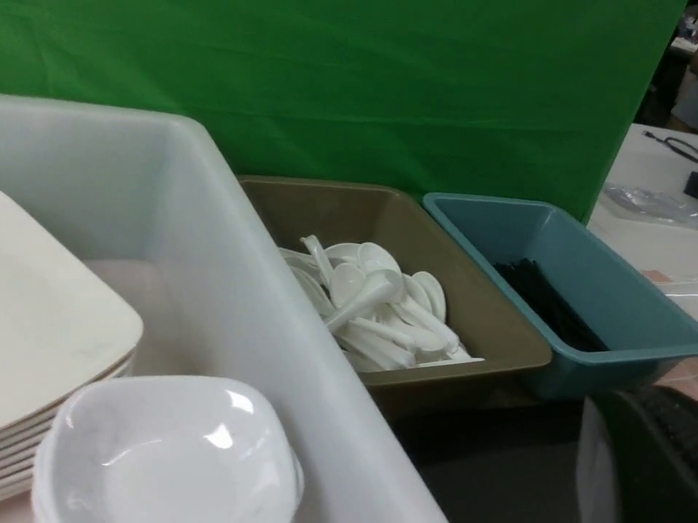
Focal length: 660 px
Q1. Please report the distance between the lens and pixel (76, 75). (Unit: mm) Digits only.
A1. 576

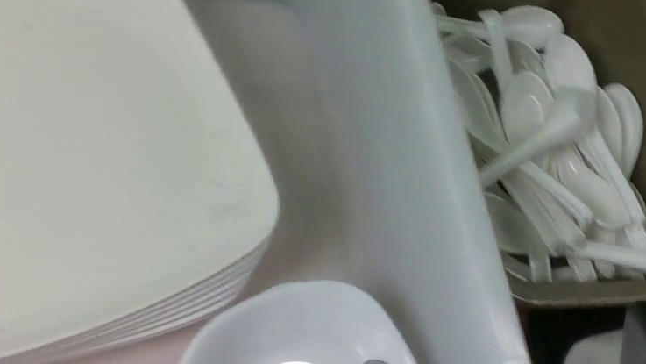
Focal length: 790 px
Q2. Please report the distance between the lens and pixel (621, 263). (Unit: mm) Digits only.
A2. 565

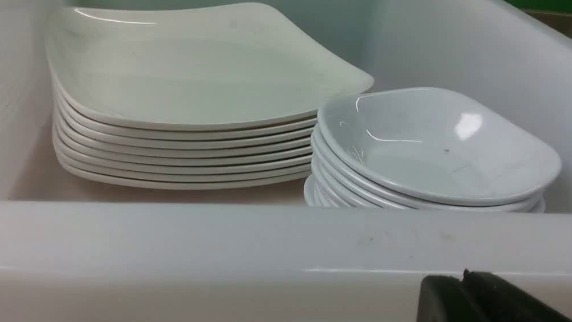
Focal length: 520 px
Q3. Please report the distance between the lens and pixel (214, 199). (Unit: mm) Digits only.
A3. 386

